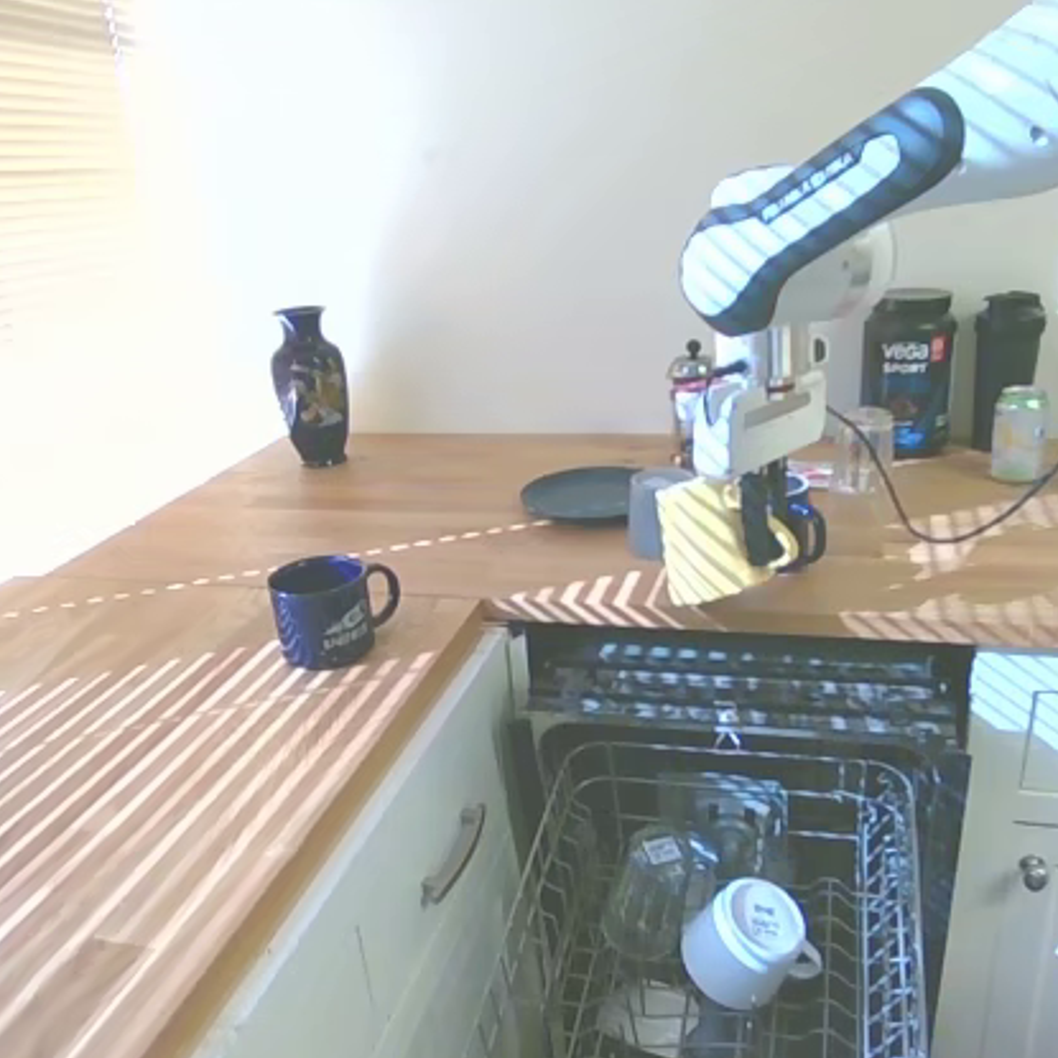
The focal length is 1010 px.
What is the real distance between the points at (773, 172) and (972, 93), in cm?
25.8
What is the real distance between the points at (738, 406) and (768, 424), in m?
0.060
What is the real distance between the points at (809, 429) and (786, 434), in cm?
4.8
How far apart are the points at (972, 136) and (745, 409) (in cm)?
32.1
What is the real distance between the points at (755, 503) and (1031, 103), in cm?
43.1
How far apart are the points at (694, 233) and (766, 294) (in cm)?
7.8
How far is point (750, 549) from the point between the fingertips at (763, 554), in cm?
1.6
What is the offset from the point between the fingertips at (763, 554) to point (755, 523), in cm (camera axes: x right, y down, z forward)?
-1.2, -2.9, -2.4
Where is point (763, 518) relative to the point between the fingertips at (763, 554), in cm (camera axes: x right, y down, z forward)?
-0.7, -3.3, -3.2
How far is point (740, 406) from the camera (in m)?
0.884
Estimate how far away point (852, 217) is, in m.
0.666
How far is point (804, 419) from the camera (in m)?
0.979
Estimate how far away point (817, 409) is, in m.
0.997
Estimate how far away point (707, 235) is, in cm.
76.4
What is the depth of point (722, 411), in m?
0.865
